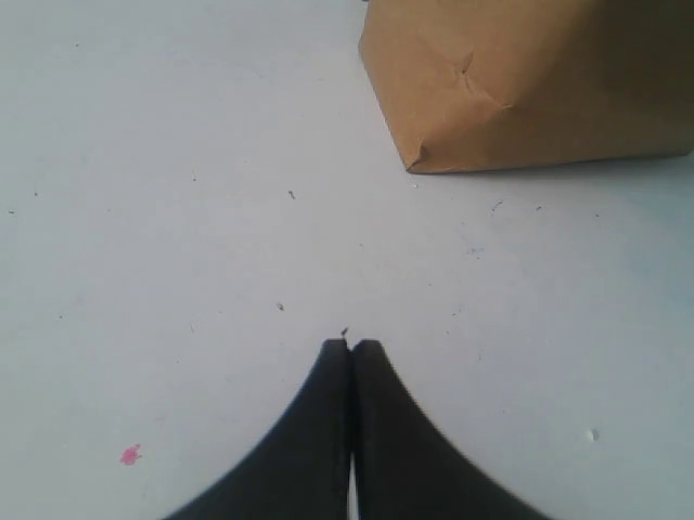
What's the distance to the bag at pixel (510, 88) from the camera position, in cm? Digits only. 27.4
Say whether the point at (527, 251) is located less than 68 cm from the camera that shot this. Yep
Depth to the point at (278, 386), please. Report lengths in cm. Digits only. 23.3
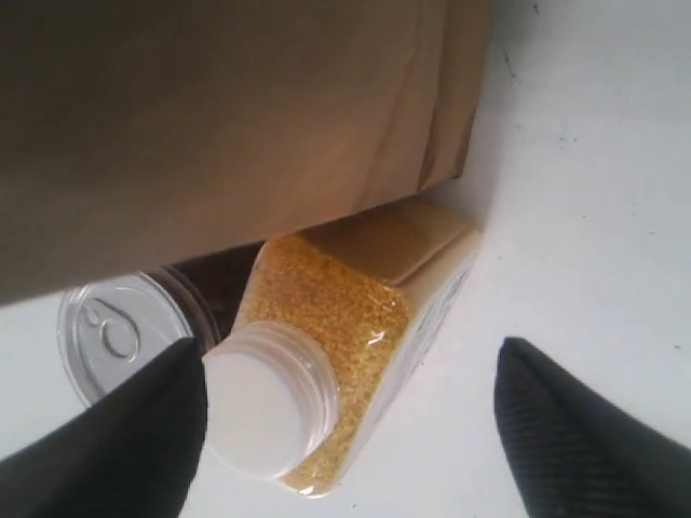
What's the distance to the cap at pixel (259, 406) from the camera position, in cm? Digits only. 14.2
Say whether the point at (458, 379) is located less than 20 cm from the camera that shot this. Nope
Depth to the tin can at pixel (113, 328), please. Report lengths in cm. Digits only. 21.9
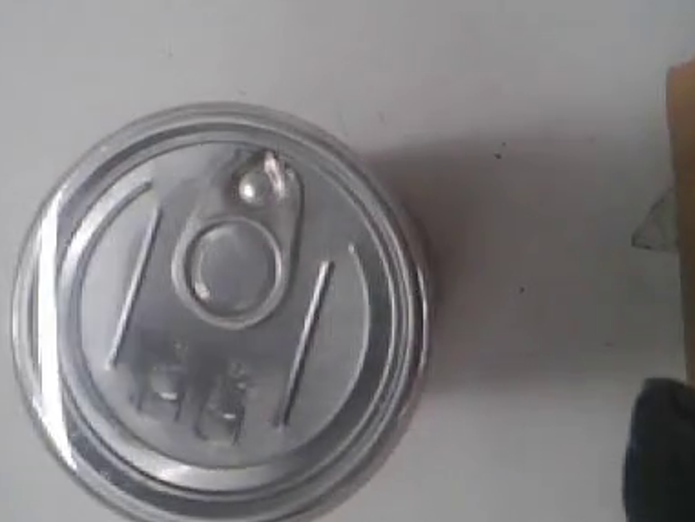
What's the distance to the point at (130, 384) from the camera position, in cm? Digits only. 15.8
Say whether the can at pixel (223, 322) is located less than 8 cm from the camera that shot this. Nope
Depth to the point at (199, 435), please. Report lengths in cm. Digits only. 15.7
